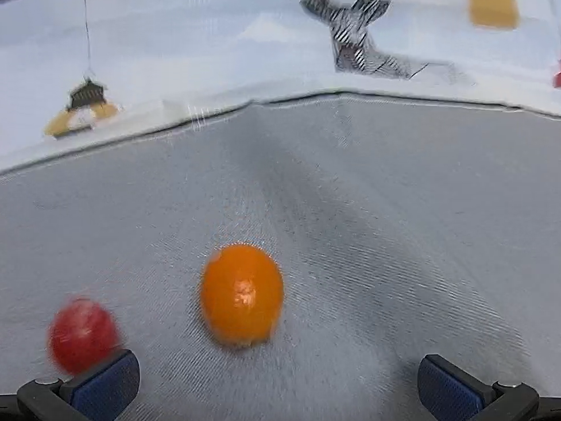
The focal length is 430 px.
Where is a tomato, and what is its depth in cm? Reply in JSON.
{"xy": [82, 333], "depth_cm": 15.7}
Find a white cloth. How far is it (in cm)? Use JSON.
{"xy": [197, 14], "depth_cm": 32.0}
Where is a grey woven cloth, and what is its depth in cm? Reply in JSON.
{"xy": [456, 272], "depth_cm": 17.9}
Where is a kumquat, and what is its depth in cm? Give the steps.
Pixel: (242, 295)
Edge pixels: (241, 244), (241, 346)
Size in pixels = 346 - 244 = 102 px
True size ~ 4.1 cm
Distance from the camera = focal length * true size / size in pixels = 430 * 4.1 / 102 = 17.3 cm
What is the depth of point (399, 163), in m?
0.236
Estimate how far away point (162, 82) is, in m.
0.308
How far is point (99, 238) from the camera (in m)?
0.209
